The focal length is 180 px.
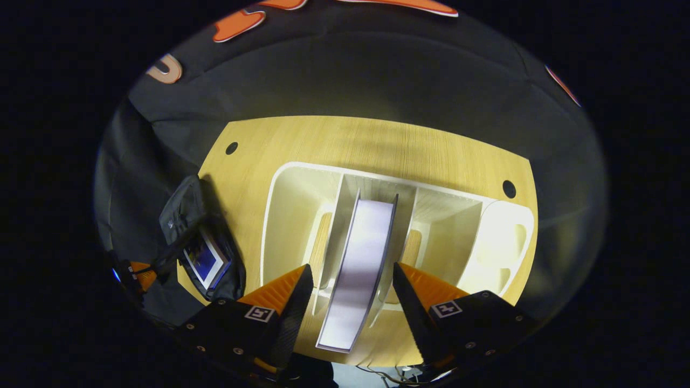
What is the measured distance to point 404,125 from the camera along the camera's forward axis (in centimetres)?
37.4

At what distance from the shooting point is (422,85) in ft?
0.737

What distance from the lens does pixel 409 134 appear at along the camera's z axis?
14.46 inches

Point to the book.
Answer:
(358,258)

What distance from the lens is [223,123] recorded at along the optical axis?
505mm

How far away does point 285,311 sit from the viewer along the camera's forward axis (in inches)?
2.97

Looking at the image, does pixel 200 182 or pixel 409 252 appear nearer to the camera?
pixel 409 252

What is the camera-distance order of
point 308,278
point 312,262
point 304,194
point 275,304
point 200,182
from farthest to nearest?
point 200,182
point 312,262
point 304,194
point 308,278
point 275,304

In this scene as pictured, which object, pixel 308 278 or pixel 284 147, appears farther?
pixel 284 147

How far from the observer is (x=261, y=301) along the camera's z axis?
0.263ft

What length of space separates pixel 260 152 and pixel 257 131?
11.1 centimetres

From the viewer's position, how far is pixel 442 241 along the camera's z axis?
9.13 inches

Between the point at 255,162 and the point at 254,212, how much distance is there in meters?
0.167

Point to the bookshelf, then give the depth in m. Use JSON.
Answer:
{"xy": [280, 215], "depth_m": 0.221}

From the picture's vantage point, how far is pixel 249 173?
0.427 metres

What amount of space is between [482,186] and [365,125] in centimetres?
33.0

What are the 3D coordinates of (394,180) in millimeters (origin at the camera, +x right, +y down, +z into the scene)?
(46, -20, 159)

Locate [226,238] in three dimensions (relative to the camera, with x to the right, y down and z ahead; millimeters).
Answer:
(-305, 116, 351)

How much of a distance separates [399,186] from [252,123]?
588 millimetres
